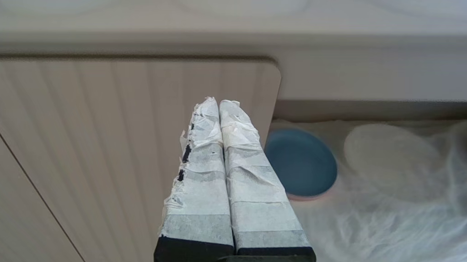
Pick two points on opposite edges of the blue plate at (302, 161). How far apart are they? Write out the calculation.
Actual size ~ 18.8 cm
Endpoints: (284, 129), (321, 194)
Apparent size = sqrt((321 - 284)**2 + (194 - 129)**2) = 75 px
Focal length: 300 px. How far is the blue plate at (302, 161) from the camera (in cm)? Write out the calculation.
Distance from the camera = focal length * actual size / apparent size = 300 * 18.8 / 75 = 75.2 cm
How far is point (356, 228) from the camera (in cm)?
67.3
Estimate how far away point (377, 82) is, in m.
0.376
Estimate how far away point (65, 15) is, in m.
0.354
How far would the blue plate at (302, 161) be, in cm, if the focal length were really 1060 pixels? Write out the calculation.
Distance from the camera = focal length * actual size / apparent size = 1060 * 18.8 / 75 = 265.7 cm
